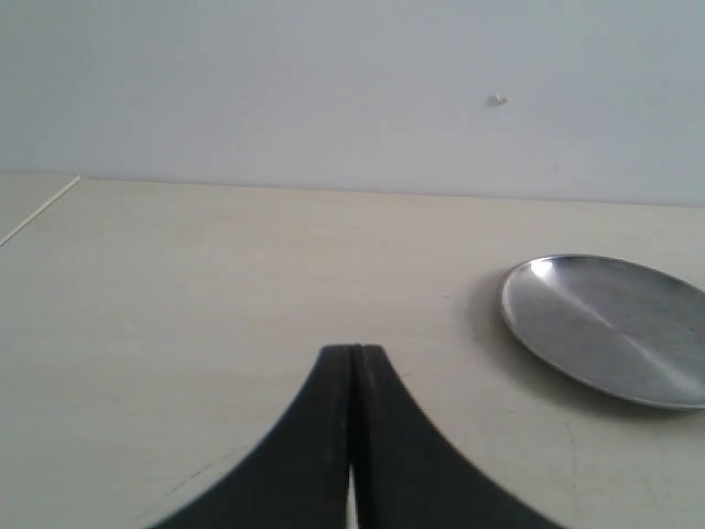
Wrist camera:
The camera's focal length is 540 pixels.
The plate at (607,330) lies at roughly 0.46 m from the camera.
The side-to-side move that centers the gripper on the plate at (607,330) is 0.22 m right.
